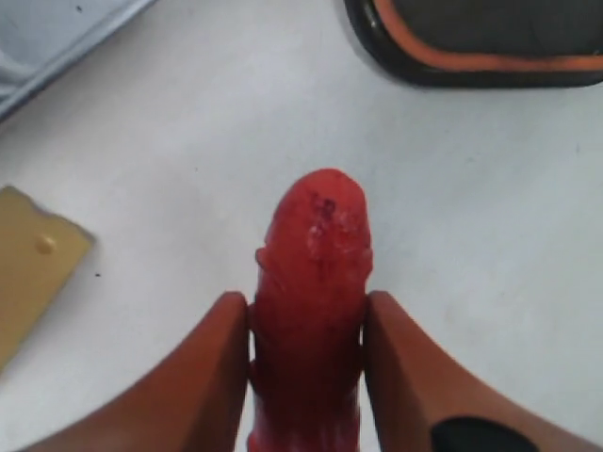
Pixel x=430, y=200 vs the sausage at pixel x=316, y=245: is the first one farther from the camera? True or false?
True
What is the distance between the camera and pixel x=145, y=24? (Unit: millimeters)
155 millimeters
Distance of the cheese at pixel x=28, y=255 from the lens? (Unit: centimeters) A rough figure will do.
15 centimeters
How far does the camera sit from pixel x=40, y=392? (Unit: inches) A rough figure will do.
6 inches
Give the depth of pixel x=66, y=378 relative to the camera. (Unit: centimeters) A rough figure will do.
16 centimeters
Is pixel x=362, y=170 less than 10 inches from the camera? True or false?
True
